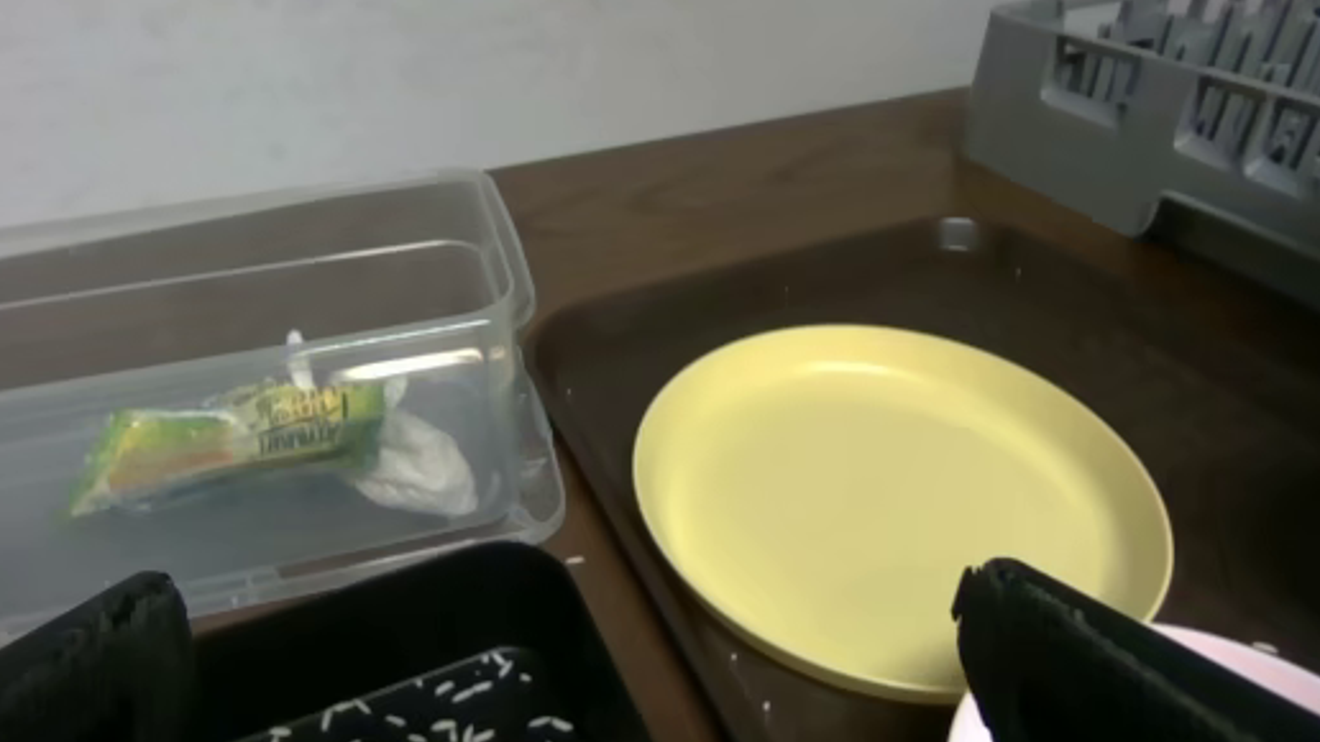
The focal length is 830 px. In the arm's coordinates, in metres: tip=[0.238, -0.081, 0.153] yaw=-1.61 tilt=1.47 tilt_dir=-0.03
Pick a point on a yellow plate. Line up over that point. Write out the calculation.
Yellow plate: at (863, 459)
Where the gripper would land: below the image
Gap right in the image: about 0.115 m
Gap up in the image: about 0.194 m
Image right, in the arm's axes = (cos(yaw), sin(yaw)) = (cos(-1.61), sin(-1.61)) = (-0.039, -0.999)
Image up, in the arm's axes = (-sin(yaw), cos(yaw)) = (0.999, -0.039)
Move = gap right * image right + gap up * image up = 0.115 * (-0.039, -0.999) + 0.194 * (0.999, -0.039) = (0.189, -0.122) m
Goal = tip + move = (0.238, -0.081) + (0.189, -0.122) = (0.427, -0.203) m
Length of the move = sqrt(0.189^2 + (-0.122)^2) = 0.225 m
Lined up before the move (within 0.02 m)? 0.225 >= 0.02, so no
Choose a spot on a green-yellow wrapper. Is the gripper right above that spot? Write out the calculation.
Green-yellow wrapper: at (272, 426)
Where the gripper would land: below the image
Gap right in the image: about -0.120 m
Gap up in the image: about 0.189 m
Image right, in the arm's axes = (cos(yaw), sin(yaw)) = (cos(-1.61), sin(-1.61)) = (-0.039, -0.999)
Image up, in the arm's axes = (-sin(yaw), cos(yaw)) = (0.999, -0.039)
Move = gap right * image right + gap up * image up = -0.120 * (-0.039, -0.999) + 0.189 * (0.999, -0.039) = (0.193, 0.113) m
Goal = tip + move = (0.238, -0.081) + (0.193, 0.113) = (0.431, 0.032) m
Length of the move = sqrt(0.193^2 + 0.113^2) = 0.224 m
Lined up (within 0.02 m)? 0.224 >= 0.02, so no
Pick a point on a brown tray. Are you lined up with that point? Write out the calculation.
Brown tray: at (1252, 431)
Where the gripper would land: below the image
Gap right in the image: about 0.279 m
Gap up in the image: about 0.202 m
Image right, in the arm's axes = (cos(yaw), sin(yaw)) = (cos(-1.61), sin(-1.61)) = (-0.039, -0.999)
Image up, in the arm's axes = (-sin(yaw), cos(yaw)) = (0.999, -0.039)
Move = gap right * image right + gap up * image up = 0.279 * (-0.039, -0.999) + 0.202 * (0.999, -0.039) = (0.191, -0.287) m
Goal = tip + move = (0.238, -0.081) + (0.191, -0.287) = (0.429, -0.368) m
Length of the move = sqrt(0.191^2 + (-0.287)^2) = 0.345 m
Lined up (within 0.02 m)? 0.345 >= 0.02, so no
